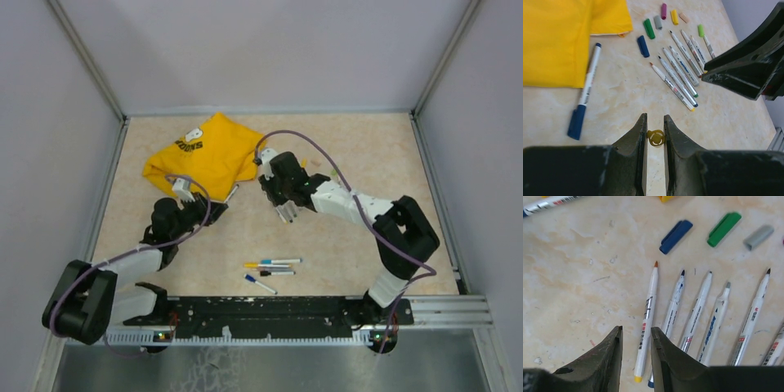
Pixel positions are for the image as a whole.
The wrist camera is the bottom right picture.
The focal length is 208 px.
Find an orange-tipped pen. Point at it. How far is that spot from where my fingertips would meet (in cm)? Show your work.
Where the fingertips would meet: pixel (637, 329), depth: about 14.9 cm
Orange-tipped pen: pixel (648, 315), depth: about 22.7 cm
Ahead = object depth - fingertip depth = 22.7 - 14.9 = 7.8 cm
Right of the fingertips: about 1.0 cm
Down from the fingertips: about -0.4 cm
Distance = sqrt(ahead^2 + right^2 + down^2) = sqrt(7.8^2 + 1.0^2 + (-0.4)^2) = 7.9 cm
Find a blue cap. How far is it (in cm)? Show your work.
Location: (676, 237)
Edge pixels: (661, 250), (688, 221)
Size in pixels = sqrt((688 - 661)^2 + (250 - 221)^2) = 40 px
True size: about 4.1 cm
Depth = focal length * true size / size in pixels = 208 * 4.1 / 40 = 21.3 cm
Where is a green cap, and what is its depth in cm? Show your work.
Location: (724, 229)
Edge pixels: (708, 244), (737, 212)
Size in pixels = sqrt((737 - 708)^2 + (244 - 212)^2) = 43 px
True size: about 4.4 cm
Depth = focal length * true size / size in pixels = 208 * 4.4 / 43 = 21.3 cm
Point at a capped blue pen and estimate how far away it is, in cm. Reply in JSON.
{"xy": [553, 202], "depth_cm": 21.6}
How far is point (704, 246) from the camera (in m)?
0.228
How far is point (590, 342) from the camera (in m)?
0.237
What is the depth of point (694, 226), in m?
0.227
